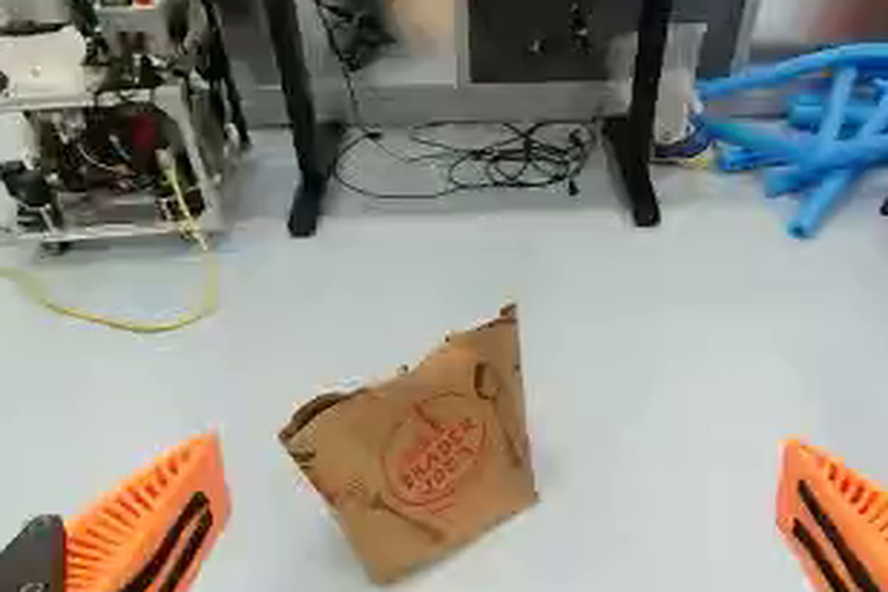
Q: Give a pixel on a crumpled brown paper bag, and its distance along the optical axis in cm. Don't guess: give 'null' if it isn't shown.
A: x=426, y=446, 100 cm
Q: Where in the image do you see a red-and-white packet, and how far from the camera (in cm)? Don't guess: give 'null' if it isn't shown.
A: null
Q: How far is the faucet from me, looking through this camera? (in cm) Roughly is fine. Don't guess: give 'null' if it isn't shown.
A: null
